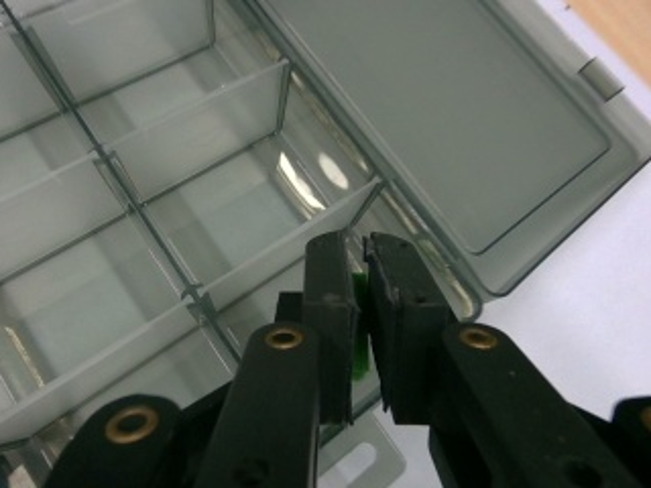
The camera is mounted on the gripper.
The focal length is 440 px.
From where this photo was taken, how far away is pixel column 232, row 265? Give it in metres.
The camera is separated from pixel column 232, row 265 by 0.157 metres.
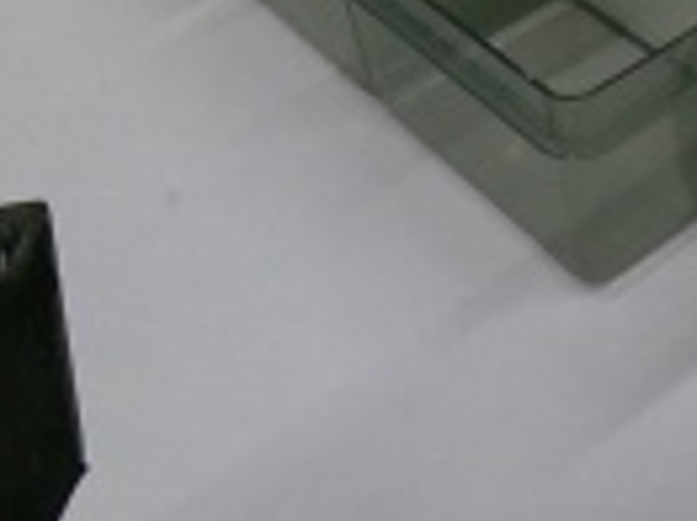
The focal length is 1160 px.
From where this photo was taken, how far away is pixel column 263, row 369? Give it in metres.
The camera is separated from pixel column 263, row 369 by 0.187 metres.
